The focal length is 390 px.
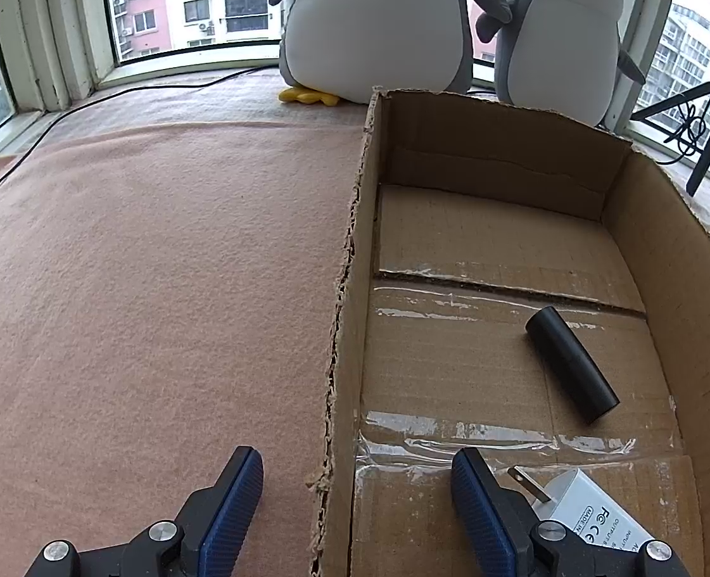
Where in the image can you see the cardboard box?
[691,273]

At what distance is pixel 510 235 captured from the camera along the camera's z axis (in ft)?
0.672

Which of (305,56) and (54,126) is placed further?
(54,126)

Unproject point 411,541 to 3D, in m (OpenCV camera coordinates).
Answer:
(0.018, 0.078, 0.103)

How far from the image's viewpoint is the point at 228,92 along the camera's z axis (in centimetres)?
36.2

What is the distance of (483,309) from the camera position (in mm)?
169

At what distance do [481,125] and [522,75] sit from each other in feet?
0.605

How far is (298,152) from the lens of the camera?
0.260 meters

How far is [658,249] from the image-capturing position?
0.170m

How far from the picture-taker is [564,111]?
12.60 inches

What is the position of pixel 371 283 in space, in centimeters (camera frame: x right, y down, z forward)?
(0.7, -0.2, 17.6)

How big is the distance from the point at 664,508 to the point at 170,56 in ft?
2.124

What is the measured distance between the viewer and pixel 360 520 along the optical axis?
0.351ft

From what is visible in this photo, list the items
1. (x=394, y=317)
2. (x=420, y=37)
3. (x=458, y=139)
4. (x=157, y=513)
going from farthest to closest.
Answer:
(x=420, y=37), (x=458, y=139), (x=394, y=317), (x=157, y=513)

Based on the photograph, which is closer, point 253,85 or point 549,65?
point 549,65

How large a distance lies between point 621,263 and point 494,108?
0.118 metres

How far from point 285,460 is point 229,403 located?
0.031 metres

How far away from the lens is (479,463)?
0.101 meters

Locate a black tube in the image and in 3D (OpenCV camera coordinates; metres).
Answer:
(570,365), at (0.087, 0.028, 0.138)
